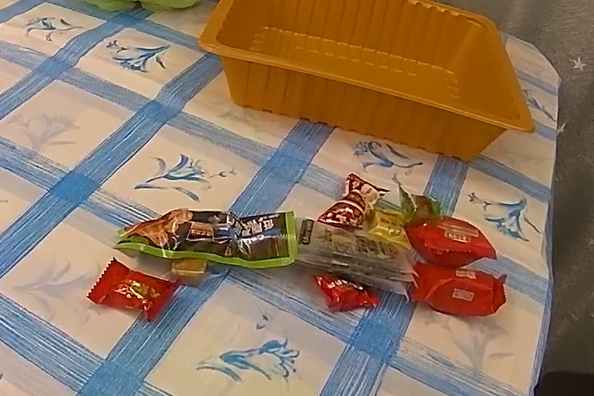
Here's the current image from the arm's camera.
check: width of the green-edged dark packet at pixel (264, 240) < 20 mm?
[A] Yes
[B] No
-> [B] No
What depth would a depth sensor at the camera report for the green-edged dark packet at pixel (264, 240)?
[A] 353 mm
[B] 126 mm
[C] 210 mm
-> [A] 353 mm
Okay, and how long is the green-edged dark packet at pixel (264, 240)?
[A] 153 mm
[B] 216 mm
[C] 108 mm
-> [C] 108 mm
